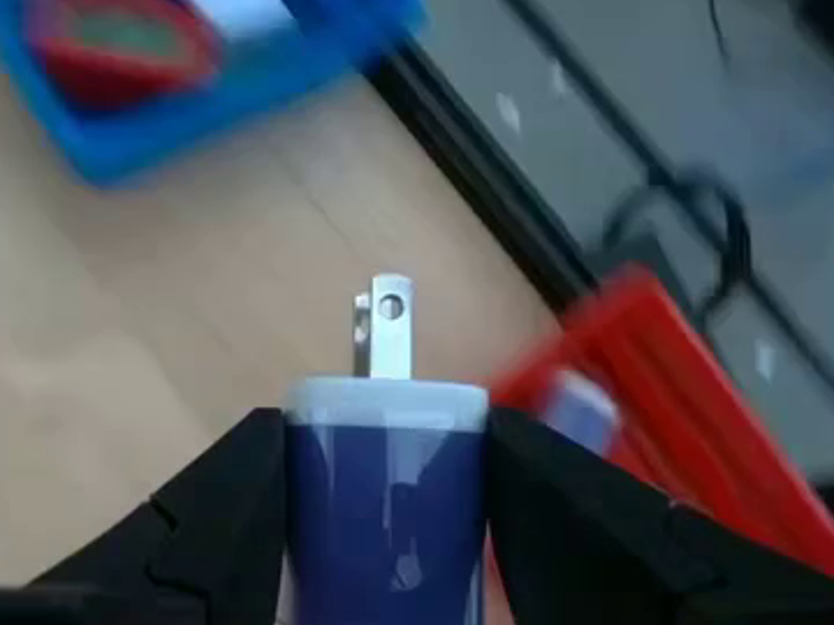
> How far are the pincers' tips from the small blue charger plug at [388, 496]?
Roughly 0.7 inches.
